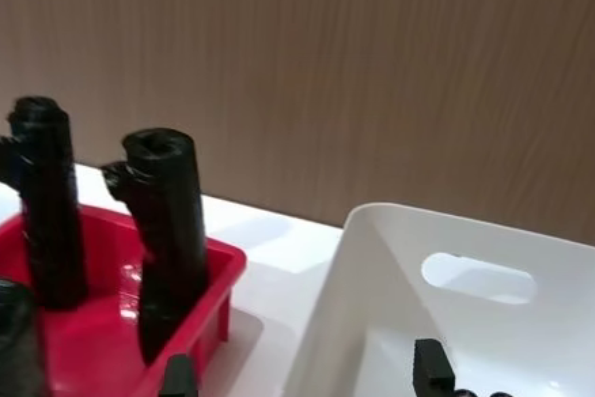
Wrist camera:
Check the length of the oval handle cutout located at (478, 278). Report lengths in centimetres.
Maybe 8.0 centimetres.

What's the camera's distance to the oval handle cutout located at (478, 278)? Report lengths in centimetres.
The camera is 37.3 centimetres from the oval handle cutout located at (478, 278).

